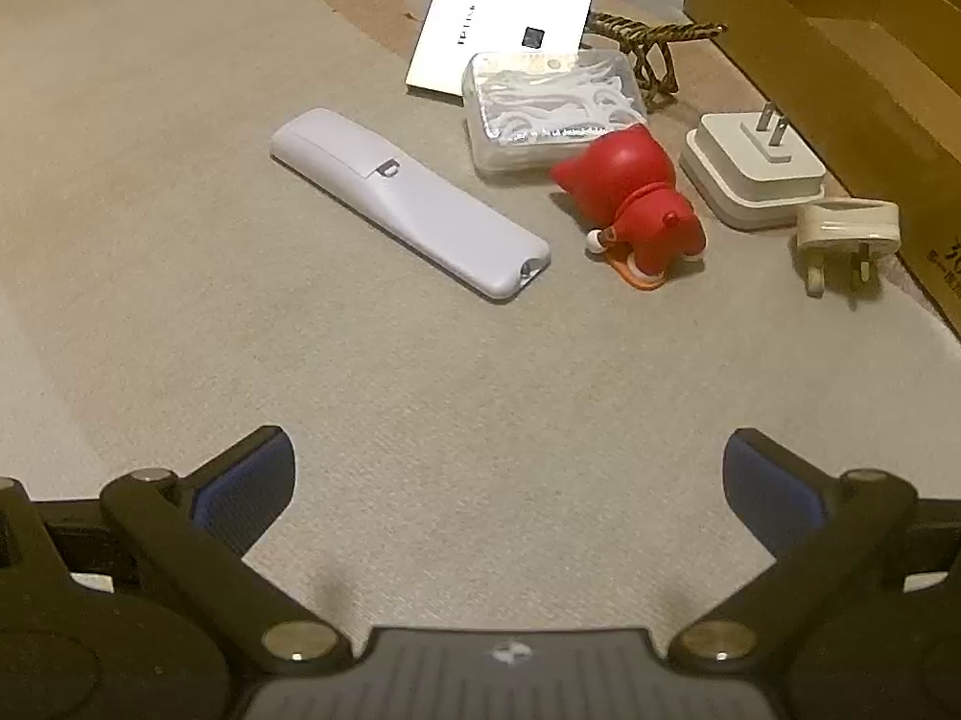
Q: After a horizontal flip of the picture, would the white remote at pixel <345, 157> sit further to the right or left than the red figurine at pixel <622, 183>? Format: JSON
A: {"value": "right"}
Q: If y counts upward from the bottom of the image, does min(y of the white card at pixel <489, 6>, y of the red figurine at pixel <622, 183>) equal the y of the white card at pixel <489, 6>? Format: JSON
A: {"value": "no"}
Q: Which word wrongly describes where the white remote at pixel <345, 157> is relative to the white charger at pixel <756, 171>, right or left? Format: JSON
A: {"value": "right"}
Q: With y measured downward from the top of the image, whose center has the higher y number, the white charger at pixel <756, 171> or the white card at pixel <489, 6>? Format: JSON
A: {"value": "the white charger"}
